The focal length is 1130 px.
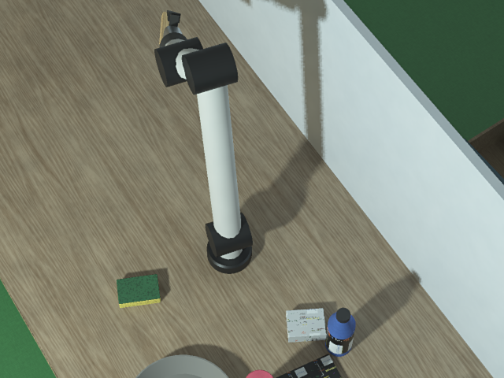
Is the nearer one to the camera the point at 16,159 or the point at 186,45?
the point at 186,45

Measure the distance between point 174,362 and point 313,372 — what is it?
30.0cm

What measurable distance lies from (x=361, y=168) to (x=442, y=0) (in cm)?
180.6

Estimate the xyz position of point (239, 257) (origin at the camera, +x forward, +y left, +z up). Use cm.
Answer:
(256.5, 2.8, -15.5)

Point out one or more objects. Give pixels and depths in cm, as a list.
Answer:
- box (305, 325): 248.3 cm

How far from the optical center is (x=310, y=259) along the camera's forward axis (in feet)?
8.535

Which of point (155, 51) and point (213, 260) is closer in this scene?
point (155, 51)

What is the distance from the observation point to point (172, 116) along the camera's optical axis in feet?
9.213

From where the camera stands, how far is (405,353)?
2.480 meters

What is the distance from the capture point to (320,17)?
236.5 cm

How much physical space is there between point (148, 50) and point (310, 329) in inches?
35.09

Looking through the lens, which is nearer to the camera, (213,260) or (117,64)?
(213,260)

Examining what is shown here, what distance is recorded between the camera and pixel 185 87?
2855 millimetres

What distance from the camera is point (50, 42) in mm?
2930

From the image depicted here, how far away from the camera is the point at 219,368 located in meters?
2.415

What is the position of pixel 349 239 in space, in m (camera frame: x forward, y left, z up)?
(2.628, -0.226, -0.118)

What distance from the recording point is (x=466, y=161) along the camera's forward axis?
2089mm

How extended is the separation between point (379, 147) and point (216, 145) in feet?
1.237
